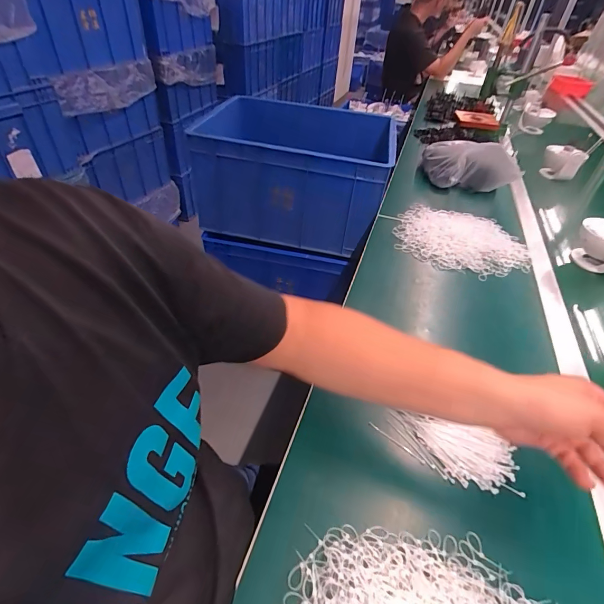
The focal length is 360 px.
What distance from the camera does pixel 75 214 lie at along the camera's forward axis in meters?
0.219

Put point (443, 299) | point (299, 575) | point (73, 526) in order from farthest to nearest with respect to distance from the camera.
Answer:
point (443, 299), point (299, 575), point (73, 526)

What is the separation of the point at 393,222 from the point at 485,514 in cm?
62.4

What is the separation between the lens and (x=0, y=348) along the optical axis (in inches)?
6.64

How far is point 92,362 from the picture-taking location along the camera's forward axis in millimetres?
207

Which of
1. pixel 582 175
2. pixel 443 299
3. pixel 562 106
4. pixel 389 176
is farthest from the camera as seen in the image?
pixel 562 106

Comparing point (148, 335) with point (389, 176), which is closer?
point (148, 335)

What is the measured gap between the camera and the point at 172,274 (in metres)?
0.257

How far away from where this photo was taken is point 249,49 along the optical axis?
86.33 inches

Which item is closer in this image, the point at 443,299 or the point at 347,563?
the point at 347,563

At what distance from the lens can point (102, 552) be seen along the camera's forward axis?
207 millimetres

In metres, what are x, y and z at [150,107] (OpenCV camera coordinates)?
(-0.706, -0.904, 1.663)

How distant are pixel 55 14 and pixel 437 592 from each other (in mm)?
1765

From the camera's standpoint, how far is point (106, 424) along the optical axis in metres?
0.212

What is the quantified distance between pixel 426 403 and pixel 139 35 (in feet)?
6.061

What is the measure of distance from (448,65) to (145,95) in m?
1.820

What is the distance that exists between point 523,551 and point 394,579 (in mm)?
205

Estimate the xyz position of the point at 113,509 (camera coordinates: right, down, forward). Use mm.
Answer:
(-112, 123, 212)

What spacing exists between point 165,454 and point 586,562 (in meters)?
0.463

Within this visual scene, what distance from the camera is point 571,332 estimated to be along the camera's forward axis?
77.5 centimetres

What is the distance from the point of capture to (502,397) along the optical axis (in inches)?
12.95

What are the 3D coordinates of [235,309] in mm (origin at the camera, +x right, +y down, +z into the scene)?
(-63, 7, 337)

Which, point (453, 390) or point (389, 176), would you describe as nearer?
point (453, 390)
